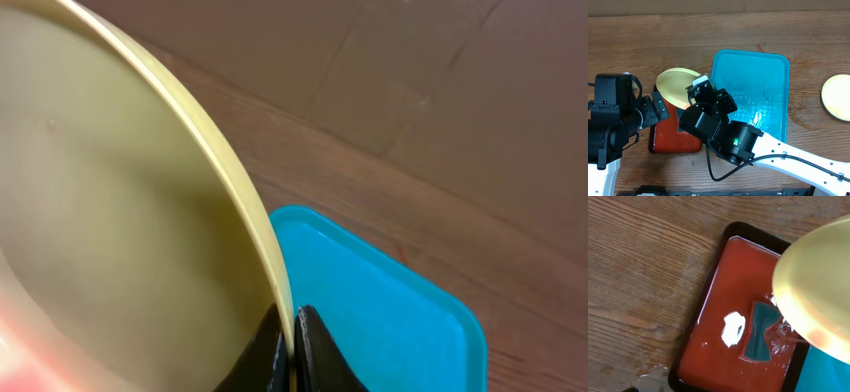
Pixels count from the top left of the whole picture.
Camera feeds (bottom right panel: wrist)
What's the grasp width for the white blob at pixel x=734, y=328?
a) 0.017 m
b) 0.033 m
b
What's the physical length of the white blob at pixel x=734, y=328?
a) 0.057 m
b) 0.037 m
a
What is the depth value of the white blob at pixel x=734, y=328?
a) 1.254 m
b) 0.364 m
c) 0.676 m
b
